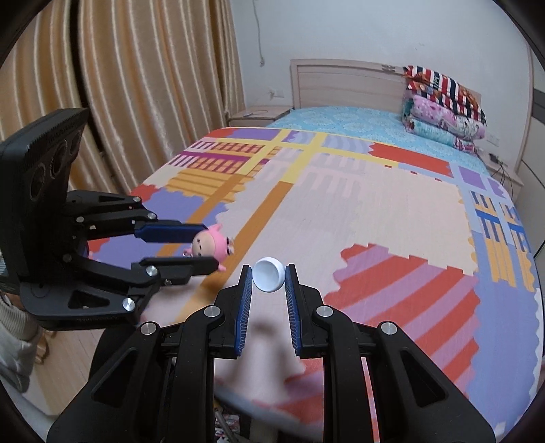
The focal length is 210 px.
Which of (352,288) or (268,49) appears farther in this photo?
(268,49)

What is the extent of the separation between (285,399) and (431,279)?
18.2 cm

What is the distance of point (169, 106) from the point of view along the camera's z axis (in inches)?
48.49

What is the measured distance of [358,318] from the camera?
0.160m

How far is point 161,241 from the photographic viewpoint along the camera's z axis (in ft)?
0.483

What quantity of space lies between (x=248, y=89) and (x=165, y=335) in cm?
238.2

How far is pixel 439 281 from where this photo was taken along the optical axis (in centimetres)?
16.3

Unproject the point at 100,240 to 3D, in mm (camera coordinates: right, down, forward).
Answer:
(-305, 32, 280)

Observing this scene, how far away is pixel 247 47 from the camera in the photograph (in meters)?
1.581

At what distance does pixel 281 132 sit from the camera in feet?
1.530

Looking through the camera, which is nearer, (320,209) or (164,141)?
(320,209)

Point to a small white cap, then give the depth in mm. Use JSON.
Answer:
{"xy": [268, 270], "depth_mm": 117}

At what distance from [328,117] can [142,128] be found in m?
1.345

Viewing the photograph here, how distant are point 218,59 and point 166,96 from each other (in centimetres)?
66.9

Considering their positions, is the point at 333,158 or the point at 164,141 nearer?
the point at 333,158

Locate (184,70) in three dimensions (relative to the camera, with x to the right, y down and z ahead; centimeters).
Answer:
(-67.8, -118.0, 120.6)

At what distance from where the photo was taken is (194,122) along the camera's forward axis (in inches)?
59.32

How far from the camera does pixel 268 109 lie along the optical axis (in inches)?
73.38
